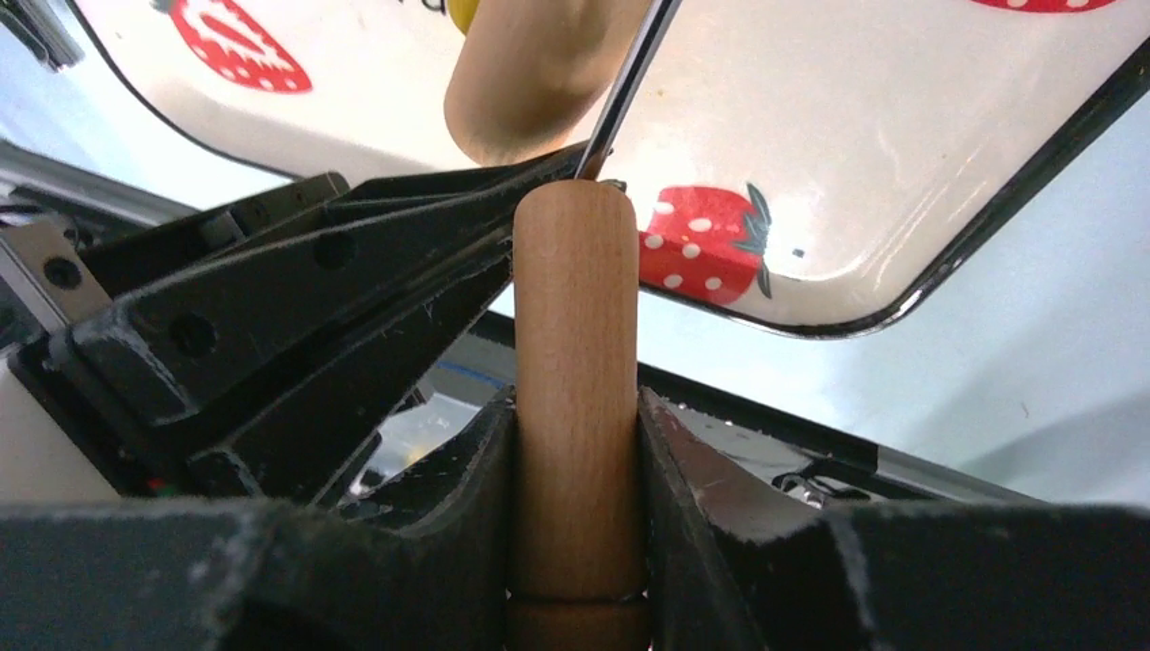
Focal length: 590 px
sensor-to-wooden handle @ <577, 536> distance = 109mm.
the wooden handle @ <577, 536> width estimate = 24mm.
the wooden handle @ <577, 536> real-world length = 84mm.
